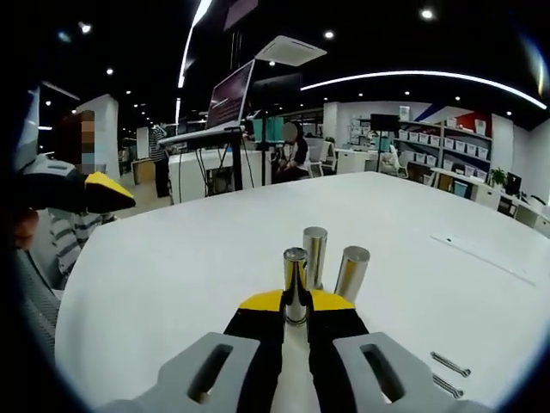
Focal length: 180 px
### Estimate the real-world distance between point [355, 137] and point [402, 330]. Measure in cm.
around 570.3 cm

### Depth check: is point [355, 137] in front of point [221, 234] from the camera's point of view? Write 1 for yes and 0 for no.
0

### Need to know the nearer one: point [402, 330] or point [314, 305].
point [314, 305]

### please estimate depth for point [182, 264]
Measure in cm.
around 18.8 cm

